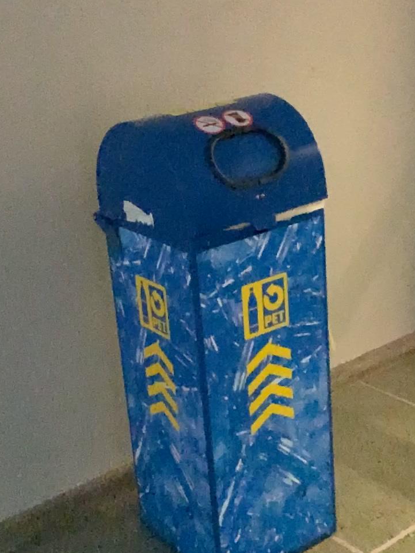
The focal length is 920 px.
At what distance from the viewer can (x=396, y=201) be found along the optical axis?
3.07m

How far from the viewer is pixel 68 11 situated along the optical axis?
84.9 inches

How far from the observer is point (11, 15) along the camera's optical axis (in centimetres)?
207

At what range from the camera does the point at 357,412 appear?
289 cm

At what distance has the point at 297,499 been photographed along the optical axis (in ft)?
7.18

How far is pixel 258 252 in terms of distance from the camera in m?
1.95

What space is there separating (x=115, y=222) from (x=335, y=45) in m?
1.06

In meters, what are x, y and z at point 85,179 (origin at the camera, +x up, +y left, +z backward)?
(0.24, 0.31, -2.29)

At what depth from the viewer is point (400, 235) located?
3.12 meters

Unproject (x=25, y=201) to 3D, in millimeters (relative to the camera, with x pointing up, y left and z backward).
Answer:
(181, 439, -2203)

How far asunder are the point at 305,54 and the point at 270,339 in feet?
3.34

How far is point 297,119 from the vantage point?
206 centimetres

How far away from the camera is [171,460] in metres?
2.15

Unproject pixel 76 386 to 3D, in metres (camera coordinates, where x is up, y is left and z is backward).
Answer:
(-0.29, 0.34, -2.42)
